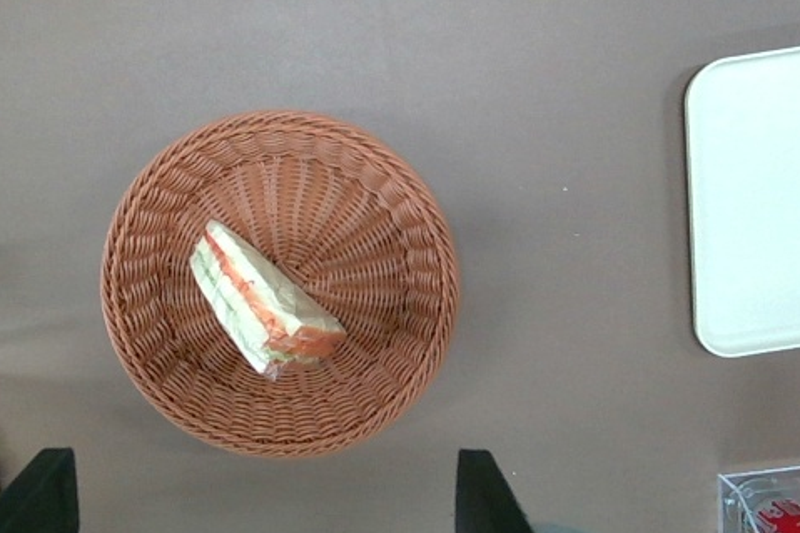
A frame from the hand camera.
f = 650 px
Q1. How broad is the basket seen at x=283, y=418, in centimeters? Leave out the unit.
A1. 29.1

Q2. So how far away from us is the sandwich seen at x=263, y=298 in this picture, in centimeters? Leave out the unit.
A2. 48.1

